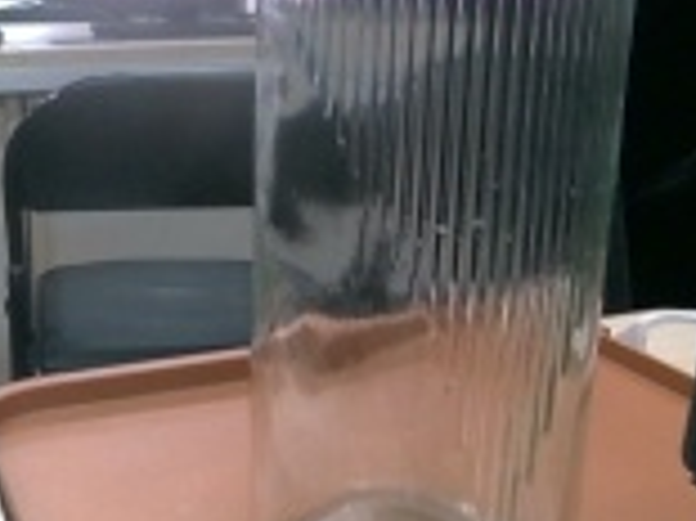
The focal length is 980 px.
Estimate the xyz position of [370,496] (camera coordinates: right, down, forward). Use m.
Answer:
(0.003, 0.050, 0.218)

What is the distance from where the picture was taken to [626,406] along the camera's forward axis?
369 millimetres

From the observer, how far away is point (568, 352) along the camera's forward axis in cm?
21.8

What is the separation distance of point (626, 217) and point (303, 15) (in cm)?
151.7

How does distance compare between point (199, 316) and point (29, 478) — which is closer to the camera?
point (29, 478)

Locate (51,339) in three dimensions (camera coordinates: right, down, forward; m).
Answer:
(-0.373, 0.101, 1.191)

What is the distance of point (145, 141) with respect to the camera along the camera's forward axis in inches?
40.76

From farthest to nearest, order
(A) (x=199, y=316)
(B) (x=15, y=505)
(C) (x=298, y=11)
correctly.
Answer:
(A) (x=199, y=316)
(B) (x=15, y=505)
(C) (x=298, y=11)

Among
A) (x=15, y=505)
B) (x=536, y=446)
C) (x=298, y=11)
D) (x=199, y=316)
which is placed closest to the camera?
(x=298, y=11)

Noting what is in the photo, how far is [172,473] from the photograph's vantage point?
11.81 inches

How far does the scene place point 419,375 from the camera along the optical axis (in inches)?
8.20

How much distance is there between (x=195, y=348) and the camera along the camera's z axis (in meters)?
1.188

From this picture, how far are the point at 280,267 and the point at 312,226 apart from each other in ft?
0.048

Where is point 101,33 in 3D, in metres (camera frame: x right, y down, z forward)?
(-0.439, -0.406, 1.683)

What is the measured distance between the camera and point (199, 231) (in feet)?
5.200

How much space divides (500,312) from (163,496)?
0.426 feet

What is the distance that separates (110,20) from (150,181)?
885mm

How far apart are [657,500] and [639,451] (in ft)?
0.094

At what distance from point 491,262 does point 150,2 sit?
1.770 metres

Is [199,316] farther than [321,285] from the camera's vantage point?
Yes

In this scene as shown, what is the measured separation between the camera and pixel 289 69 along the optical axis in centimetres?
20.2

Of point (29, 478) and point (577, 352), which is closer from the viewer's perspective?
point (577, 352)

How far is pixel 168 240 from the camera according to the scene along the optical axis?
1.568 meters
